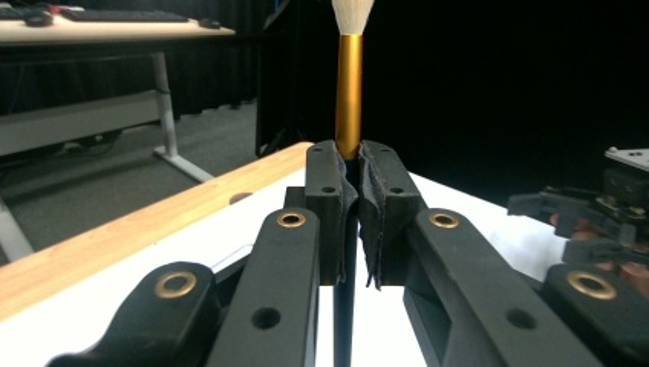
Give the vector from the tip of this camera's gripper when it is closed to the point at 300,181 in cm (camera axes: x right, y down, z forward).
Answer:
(-4.9, -0.6, 43.1)

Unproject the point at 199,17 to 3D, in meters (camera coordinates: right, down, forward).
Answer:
(-0.785, -1.046, 2.076)

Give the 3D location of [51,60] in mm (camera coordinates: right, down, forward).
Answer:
(-700, -316, 844)

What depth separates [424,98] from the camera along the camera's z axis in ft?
3.24

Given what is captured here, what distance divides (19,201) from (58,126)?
0.38 m

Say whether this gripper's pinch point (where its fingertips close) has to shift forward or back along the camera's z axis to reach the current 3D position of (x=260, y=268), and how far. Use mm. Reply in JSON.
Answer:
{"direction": "back", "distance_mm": 51}

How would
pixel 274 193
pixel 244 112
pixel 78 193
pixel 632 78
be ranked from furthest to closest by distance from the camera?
pixel 244 112 > pixel 78 193 > pixel 632 78 > pixel 274 193

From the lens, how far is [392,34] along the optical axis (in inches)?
40.05

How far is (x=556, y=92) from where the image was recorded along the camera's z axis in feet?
2.52

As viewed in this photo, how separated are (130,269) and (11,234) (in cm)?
131.1

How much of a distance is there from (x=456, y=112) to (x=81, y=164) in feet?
6.16

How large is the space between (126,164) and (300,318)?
2.08 meters

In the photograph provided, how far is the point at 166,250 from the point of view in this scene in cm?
37.5

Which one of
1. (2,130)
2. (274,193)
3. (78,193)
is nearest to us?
(274,193)

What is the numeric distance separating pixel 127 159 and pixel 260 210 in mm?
1744

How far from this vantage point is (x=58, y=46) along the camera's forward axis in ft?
2.77

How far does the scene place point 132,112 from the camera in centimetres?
164.9

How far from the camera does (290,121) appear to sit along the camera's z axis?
5.027 feet

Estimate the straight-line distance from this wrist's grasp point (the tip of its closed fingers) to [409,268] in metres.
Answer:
0.04

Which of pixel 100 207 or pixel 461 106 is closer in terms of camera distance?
pixel 461 106

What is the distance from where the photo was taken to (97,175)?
1.70m

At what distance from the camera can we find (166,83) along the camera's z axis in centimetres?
162.3

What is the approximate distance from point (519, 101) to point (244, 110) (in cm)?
228.1

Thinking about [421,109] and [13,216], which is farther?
[13,216]

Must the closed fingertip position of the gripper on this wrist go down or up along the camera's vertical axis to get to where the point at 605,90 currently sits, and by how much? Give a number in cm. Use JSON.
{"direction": "up", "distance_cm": 20.4}

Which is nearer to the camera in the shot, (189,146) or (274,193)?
(274,193)

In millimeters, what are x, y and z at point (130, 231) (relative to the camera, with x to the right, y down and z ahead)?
(-244, 61, 417)
